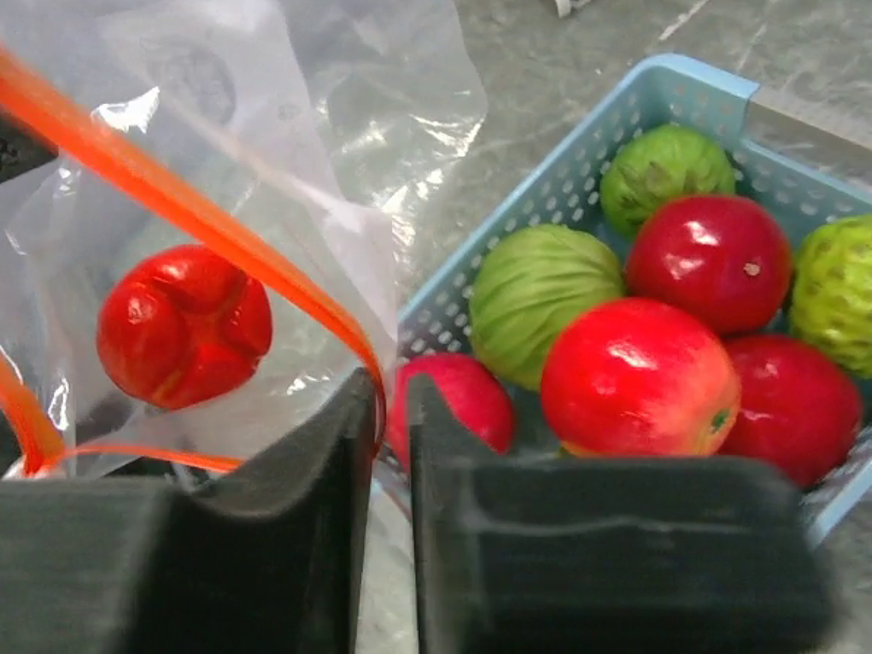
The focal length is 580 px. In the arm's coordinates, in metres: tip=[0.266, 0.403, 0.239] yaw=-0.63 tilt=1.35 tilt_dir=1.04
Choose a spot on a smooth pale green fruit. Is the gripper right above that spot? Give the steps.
Smooth pale green fruit: at (547, 274)
Spot straight below the gripper: (564, 492)
Error right in the picture ~ 0.019 m (measured in the arm's xy plane; from this camera angle, the point appears left of the landing spot)
Error up in the picture ~ 0.092 m
Picture right, in the arm's axes = (cos(yaw), sin(yaw)) = (cos(-0.63), sin(-0.63)) = (0.808, -0.589)
Picture up, in the arm's axes = (-sin(yaw), cos(yaw)) = (0.589, 0.808)
Move = error right * picture right + error up * picture up = 0.019 * (0.808, -0.589) + 0.092 * (0.589, 0.808) = (0.070, 0.063) m
Goal = tip + move = (0.266, 0.403) + (0.070, 0.063) = (0.336, 0.466) m
Distance to move = sqrt(0.070**2 + 0.063**2) = 0.094 m
Lined up (within 0.02 m)? 0.094 >= 0.02, so no
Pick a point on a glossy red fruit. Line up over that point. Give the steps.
Glossy red fruit: at (799, 420)
Spot straight below the gripper: (564, 492)
Error right in the picture ~ 0.115 m
Error up in the picture ~ 0.015 m
Picture right, in the arm's axes = (cos(yaw), sin(yaw)) = (cos(-0.63), sin(-0.63)) = (0.808, -0.589)
Picture up, in the arm's axes = (-sin(yaw), cos(yaw)) = (0.589, 0.808)
Move = error right * picture right + error up * picture up = 0.115 * (0.808, -0.589) + 0.015 * (0.589, 0.808) = (0.102, -0.056) m
Goal = tip + move = (0.266, 0.403) + (0.102, -0.056) = (0.368, 0.347) m
Distance to move = sqrt(0.102**2 + (-0.056)**2) = 0.116 m
Already lined up (within 0.02 m)? 0.116 >= 0.02, so no
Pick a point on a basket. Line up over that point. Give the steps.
Basket: at (669, 88)
Spot straight below the gripper: (564, 492)
Error right in the picture ~ 0.097 m
Error up in the picture ~ 0.210 m
Picture right, in the arm's axes = (cos(yaw), sin(yaw)) = (cos(-0.63), sin(-0.63)) = (0.808, -0.589)
Picture up, in the arm's axes = (-sin(yaw), cos(yaw)) = (0.589, 0.808)
Move = error right * picture right + error up * picture up = 0.097 * (0.808, -0.589) + 0.210 * (0.589, 0.808) = (0.202, 0.113) m
Goal = tip + move = (0.266, 0.403) + (0.202, 0.113) = (0.468, 0.516) m
Distance to move = sqrt(0.202**2 + 0.113**2) = 0.231 m
Already lined up (within 0.02 m)? 0.231 >= 0.02, so no
